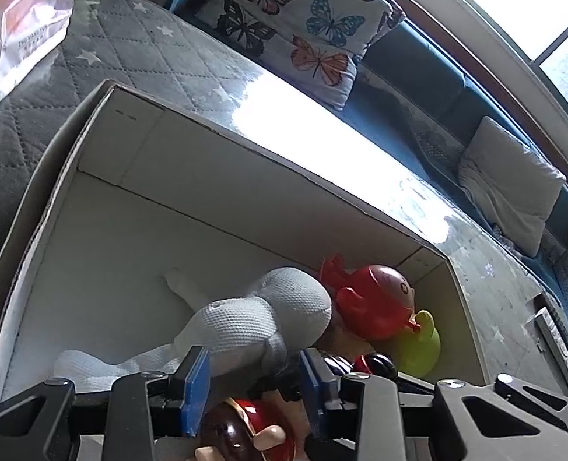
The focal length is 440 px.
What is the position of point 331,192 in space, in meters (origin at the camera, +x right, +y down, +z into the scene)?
(0.030, -0.025, 0.276)

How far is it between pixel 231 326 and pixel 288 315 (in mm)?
37

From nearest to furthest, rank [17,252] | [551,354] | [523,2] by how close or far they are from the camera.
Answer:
[17,252] → [551,354] → [523,2]

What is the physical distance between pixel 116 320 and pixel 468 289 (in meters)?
0.416

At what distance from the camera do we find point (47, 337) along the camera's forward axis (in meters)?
0.173

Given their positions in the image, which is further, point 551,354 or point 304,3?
point 304,3

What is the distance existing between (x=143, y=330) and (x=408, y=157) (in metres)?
1.563

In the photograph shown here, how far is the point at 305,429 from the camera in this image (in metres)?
0.171

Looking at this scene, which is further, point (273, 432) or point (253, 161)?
point (253, 161)

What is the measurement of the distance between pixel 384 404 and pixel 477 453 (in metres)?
0.028

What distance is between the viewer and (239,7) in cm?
134.0

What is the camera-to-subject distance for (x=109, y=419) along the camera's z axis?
0.250 feet

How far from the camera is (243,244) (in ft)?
0.963

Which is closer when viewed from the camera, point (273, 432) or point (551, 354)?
point (273, 432)

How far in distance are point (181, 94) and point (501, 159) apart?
1837mm

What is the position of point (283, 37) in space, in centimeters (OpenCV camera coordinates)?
(0.6, -66.5, 138.7)

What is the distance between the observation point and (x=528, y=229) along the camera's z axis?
1860 millimetres

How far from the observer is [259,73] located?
0.497 m

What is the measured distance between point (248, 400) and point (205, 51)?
15.58 inches

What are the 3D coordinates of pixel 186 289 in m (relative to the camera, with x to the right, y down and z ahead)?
(-0.056, 0.033, 0.242)

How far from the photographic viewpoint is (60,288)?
0.192 metres

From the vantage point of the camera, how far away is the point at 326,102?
1.463 meters

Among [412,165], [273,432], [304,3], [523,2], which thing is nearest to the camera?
[273,432]
